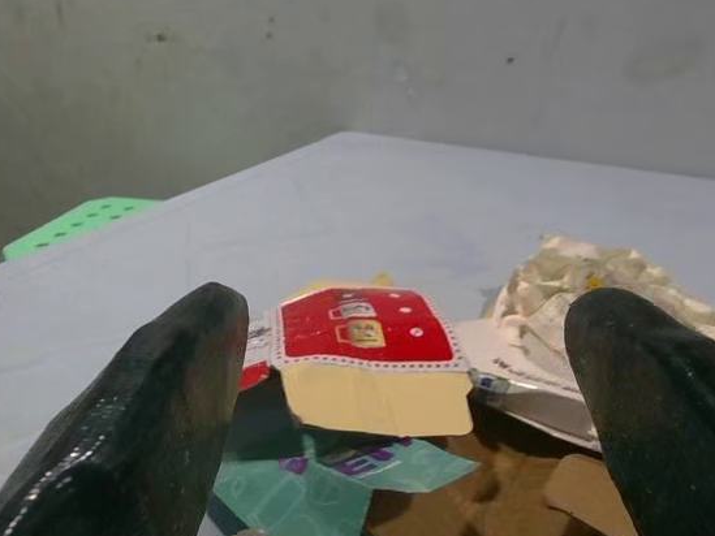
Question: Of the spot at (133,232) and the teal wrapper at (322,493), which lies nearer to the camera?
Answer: the teal wrapper at (322,493)

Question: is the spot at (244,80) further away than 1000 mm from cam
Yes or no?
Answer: no

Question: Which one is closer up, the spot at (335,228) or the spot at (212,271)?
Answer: the spot at (212,271)

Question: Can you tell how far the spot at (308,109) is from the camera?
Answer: around 846 mm

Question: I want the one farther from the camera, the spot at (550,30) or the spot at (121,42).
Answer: the spot at (121,42)

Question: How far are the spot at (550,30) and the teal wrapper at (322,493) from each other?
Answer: around 761 mm

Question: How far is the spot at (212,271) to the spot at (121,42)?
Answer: around 711 mm

